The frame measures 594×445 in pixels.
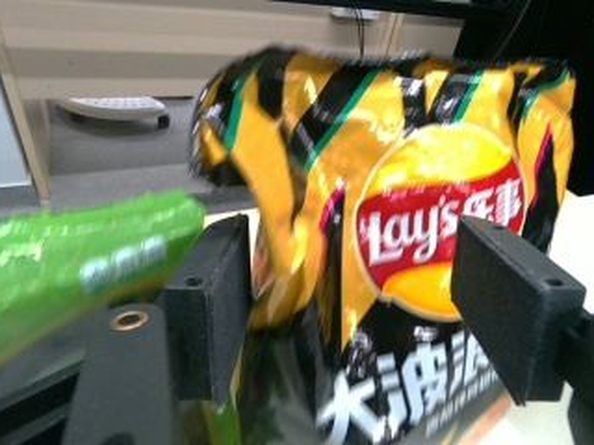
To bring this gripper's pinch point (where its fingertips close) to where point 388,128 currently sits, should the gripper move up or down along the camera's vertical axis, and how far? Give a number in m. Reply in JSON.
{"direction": "up", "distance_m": 0.031}

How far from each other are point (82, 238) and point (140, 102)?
5.565 feet

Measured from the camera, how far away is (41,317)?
122 mm

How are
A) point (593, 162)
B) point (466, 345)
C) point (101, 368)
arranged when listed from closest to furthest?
1. point (101, 368)
2. point (466, 345)
3. point (593, 162)

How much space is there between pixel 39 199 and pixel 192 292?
1403mm

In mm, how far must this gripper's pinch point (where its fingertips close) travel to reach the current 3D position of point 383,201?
20

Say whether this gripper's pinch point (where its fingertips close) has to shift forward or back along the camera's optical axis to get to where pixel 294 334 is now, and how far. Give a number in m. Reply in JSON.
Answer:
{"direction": "back", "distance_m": 0.018}

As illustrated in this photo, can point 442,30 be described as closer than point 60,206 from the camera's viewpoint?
No

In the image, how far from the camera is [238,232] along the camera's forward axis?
9.7cm

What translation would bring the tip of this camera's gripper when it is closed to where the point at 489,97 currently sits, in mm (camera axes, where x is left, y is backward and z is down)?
(-43, -4, -45)

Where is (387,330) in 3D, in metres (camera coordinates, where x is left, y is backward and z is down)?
(-0.024, -0.108, 0.030)

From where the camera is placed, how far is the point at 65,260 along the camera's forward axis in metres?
0.126

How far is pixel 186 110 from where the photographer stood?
191.1 centimetres

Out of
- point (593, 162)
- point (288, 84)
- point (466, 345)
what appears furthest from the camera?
point (593, 162)

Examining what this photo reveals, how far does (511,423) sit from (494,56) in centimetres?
128.3

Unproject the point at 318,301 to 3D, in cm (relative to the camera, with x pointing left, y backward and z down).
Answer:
(-0.5, -9.4, 1.8)

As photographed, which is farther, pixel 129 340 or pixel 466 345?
pixel 466 345

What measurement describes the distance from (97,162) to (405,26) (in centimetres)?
121.0

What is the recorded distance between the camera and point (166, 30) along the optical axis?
1141mm

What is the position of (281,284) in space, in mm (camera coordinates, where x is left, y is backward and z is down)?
(4, -92, 14)

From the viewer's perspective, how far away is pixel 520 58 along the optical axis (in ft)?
4.025

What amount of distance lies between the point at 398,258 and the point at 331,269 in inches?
0.74

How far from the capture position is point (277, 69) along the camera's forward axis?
9.8 centimetres

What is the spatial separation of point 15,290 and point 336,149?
0.325ft

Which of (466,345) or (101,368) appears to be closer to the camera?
(101,368)

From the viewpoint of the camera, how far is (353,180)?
11.8 cm

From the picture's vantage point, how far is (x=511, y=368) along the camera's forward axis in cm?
7.8
